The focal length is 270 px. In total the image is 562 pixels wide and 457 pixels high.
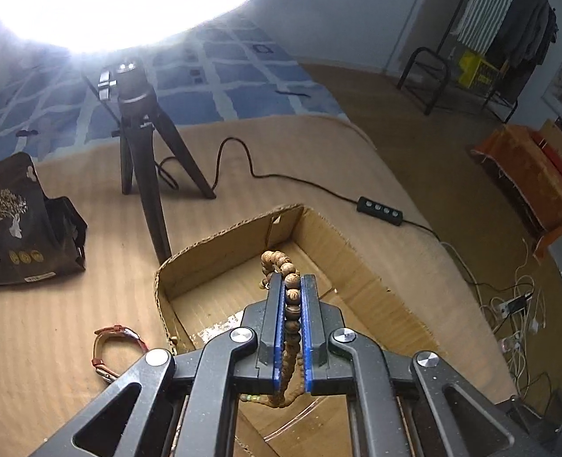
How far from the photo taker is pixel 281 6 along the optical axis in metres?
1.099

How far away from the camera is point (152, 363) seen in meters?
0.061

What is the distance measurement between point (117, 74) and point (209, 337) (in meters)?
0.233

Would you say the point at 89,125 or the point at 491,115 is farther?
the point at 491,115

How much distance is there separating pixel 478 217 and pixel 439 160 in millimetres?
354

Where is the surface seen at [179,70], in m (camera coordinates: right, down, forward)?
(-0.250, -0.375, 0.541)

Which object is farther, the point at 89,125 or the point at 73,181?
the point at 89,125

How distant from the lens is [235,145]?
395mm

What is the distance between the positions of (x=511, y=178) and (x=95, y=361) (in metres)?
1.711

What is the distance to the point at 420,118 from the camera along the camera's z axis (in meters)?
1.366

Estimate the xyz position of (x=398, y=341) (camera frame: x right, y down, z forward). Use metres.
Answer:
(0.116, 0.114, 0.236)

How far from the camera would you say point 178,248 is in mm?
285

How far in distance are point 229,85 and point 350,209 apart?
0.392 metres

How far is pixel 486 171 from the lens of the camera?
1.204 m

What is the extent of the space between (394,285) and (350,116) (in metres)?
1.078

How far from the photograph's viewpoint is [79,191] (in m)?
0.291

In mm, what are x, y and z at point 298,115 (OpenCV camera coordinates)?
(32, -211, 476)

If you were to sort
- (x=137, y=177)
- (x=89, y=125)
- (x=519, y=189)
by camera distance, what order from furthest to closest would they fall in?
(x=519, y=189) > (x=89, y=125) > (x=137, y=177)

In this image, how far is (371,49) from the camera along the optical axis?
149.7 cm

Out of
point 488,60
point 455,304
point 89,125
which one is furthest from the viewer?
point 488,60

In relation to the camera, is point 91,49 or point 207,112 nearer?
point 91,49

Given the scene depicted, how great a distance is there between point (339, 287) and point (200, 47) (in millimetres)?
758

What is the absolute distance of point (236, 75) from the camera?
56.7cm
